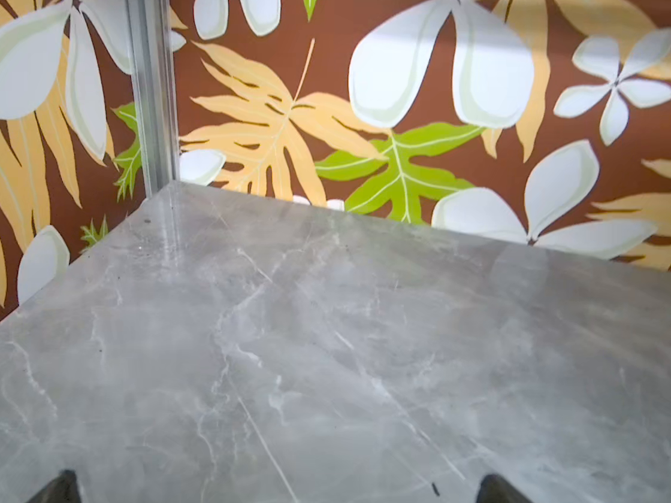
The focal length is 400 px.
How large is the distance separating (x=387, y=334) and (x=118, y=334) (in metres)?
0.211

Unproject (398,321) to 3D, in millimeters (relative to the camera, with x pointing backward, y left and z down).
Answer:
(-346, -50, 55)

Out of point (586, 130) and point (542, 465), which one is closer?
point (542, 465)

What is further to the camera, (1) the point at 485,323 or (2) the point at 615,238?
(2) the point at 615,238

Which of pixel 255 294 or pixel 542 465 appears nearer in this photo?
pixel 542 465

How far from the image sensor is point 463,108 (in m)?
0.468

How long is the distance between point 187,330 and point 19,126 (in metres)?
0.217

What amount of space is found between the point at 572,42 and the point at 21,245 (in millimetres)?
544

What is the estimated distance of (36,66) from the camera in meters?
0.317

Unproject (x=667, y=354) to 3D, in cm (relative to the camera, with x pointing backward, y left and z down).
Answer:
(-36.6, -26.1, 7.9)

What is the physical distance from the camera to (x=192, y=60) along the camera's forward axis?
47.6cm

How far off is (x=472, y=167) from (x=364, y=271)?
192 millimetres

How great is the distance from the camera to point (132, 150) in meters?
0.480

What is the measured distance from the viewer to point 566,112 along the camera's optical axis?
1.508 feet

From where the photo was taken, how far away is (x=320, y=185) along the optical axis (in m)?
0.530

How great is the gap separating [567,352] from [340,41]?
1.157ft

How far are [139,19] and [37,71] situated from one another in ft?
0.498

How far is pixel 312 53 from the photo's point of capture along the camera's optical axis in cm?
45.9

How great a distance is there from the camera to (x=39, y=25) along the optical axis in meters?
0.315

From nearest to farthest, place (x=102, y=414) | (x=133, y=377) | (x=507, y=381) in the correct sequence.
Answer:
(x=102, y=414) → (x=133, y=377) → (x=507, y=381)

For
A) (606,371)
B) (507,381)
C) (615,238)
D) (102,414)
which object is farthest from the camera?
(615,238)

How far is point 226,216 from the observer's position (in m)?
0.451

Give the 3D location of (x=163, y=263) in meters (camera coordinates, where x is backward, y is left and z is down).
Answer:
(-0.363, 0.165, 0.011)
